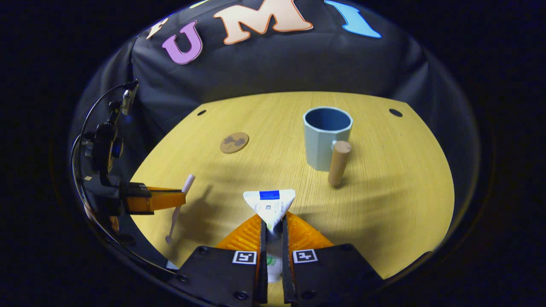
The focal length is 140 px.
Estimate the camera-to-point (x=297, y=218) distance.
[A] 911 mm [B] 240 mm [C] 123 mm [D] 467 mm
C
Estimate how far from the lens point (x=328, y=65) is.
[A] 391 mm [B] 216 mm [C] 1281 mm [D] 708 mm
A
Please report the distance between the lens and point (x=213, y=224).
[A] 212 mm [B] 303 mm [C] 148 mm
A
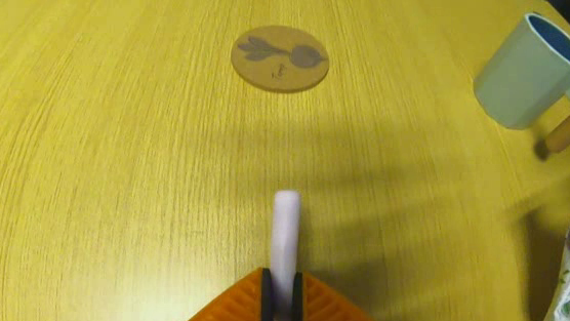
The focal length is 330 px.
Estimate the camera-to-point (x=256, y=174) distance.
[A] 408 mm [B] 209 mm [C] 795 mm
B
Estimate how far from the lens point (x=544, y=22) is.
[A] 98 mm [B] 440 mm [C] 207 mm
C
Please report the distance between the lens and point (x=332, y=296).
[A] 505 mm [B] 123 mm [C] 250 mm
B
